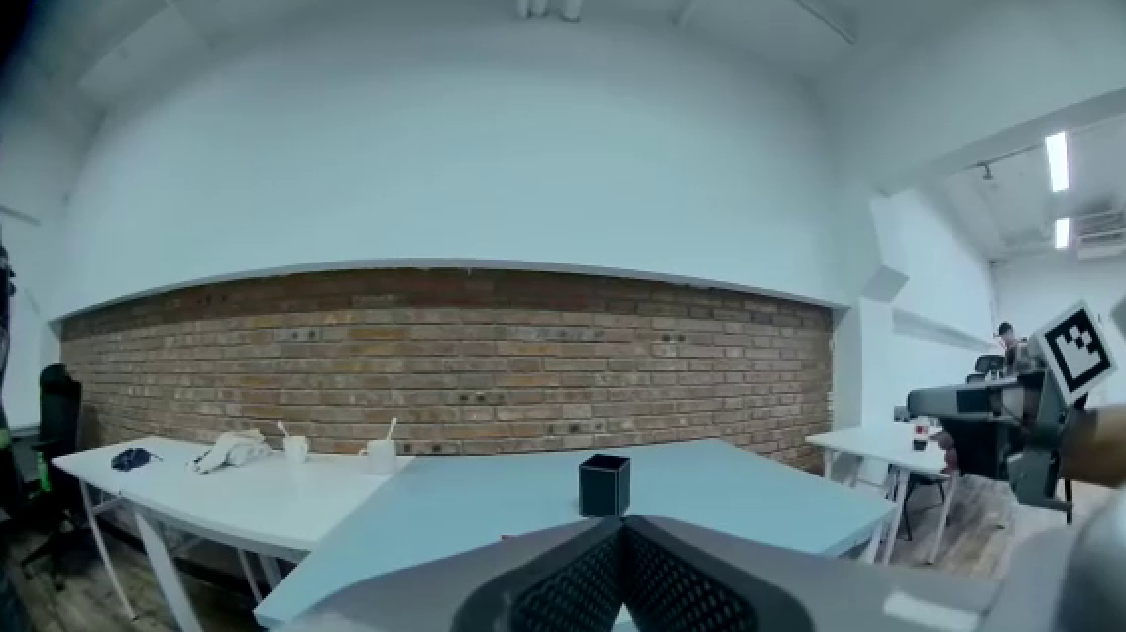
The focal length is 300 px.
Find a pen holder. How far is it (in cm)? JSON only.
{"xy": [605, 484], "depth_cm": 55.1}
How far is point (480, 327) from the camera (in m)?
0.974
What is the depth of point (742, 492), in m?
0.664
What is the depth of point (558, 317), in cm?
104.5
